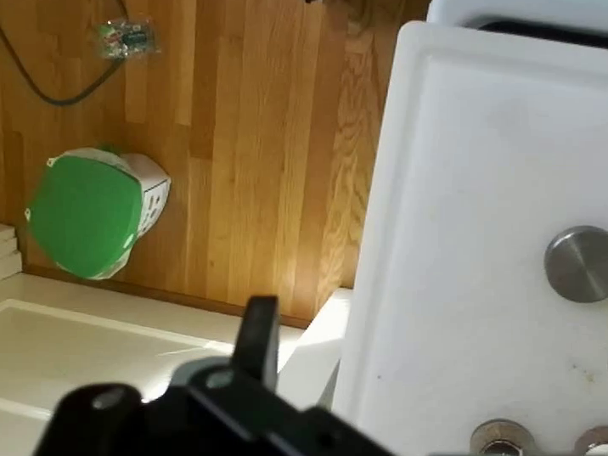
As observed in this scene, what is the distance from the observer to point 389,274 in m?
0.40

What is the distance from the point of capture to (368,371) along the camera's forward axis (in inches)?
16.77

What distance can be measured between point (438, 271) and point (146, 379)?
1.00 m

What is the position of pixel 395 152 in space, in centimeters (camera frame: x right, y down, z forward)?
(5.6, -4.6, 38.3)

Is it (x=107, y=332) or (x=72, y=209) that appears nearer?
(x=72, y=209)

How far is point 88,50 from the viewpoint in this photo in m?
1.51

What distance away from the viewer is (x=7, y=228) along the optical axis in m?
1.69

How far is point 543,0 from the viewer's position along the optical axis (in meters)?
0.38

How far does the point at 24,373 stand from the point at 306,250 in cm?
65.0

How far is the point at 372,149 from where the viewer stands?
1.35 metres

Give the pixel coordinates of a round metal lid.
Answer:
(587, 264)

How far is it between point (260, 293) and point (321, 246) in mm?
206

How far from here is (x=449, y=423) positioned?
41.7cm

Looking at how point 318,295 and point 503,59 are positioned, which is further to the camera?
point 318,295

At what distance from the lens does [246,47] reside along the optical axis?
1384 millimetres

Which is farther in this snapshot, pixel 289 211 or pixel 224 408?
pixel 289 211

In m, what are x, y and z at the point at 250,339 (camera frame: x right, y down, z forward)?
(-0.011, 0.024, 0.131)

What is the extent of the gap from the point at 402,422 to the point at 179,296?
4.056ft
